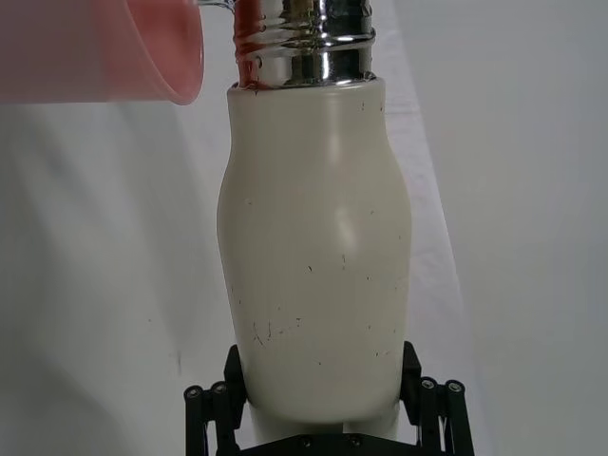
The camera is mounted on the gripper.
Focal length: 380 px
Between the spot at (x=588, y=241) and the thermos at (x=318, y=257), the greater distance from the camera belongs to the spot at (x=588, y=241).
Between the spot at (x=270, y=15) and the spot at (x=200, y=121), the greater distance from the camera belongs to the spot at (x=200, y=121).
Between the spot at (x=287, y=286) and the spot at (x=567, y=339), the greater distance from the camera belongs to the spot at (x=567, y=339).
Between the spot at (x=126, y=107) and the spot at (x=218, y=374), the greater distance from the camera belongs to the spot at (x=218, y=374).
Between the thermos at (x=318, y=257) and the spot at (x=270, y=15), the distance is 6.4 centimetres.
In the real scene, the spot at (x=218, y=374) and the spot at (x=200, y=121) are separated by 26.5 centimetres, point to point.
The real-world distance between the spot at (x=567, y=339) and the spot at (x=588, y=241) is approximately 15.2 centimetres.
